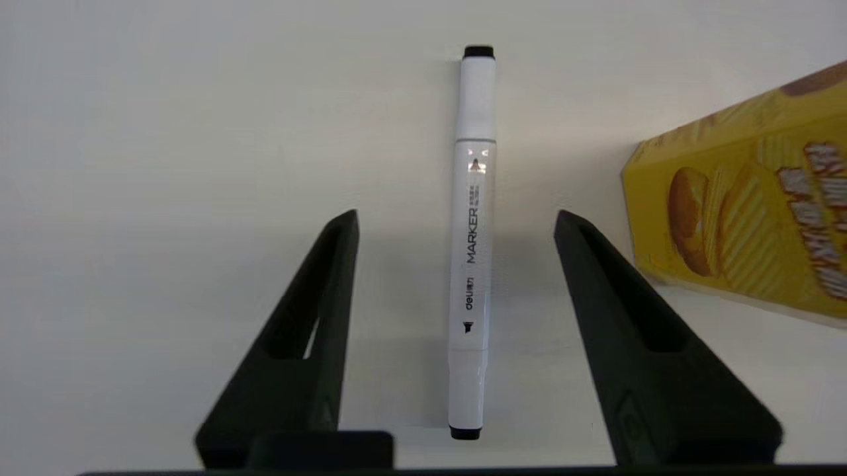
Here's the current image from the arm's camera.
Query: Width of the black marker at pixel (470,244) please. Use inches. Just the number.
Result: 0.6
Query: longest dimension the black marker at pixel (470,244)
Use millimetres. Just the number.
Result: 163
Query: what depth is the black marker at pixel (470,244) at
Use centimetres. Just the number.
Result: 17.1
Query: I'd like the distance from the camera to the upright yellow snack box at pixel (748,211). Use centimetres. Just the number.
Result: 10.6
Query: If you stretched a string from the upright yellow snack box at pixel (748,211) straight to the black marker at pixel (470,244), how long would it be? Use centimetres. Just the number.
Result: 9.1
